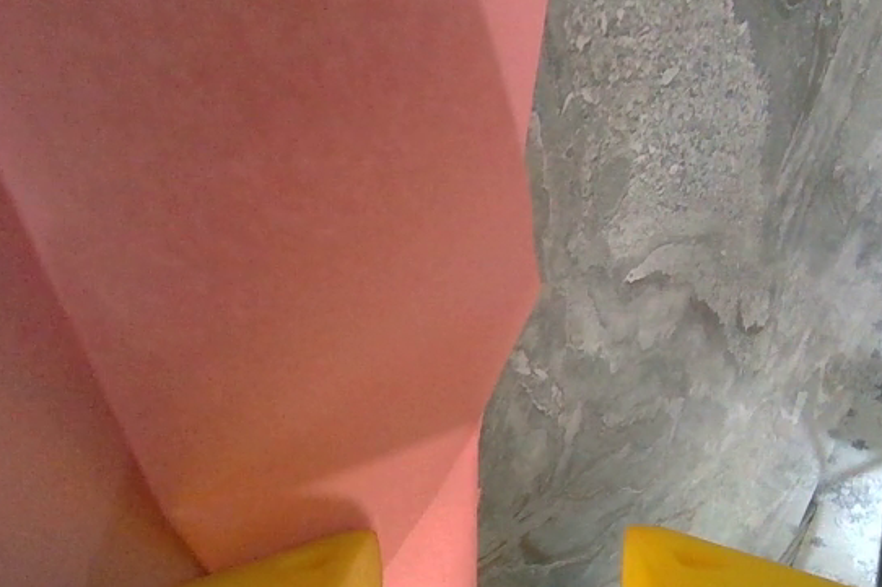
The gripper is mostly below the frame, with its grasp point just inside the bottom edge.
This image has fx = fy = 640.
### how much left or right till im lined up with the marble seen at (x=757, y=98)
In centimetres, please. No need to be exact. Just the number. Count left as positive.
-6

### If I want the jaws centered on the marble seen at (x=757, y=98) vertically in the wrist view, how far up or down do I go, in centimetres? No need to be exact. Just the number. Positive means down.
-5

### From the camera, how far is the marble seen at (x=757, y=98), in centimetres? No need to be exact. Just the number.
15

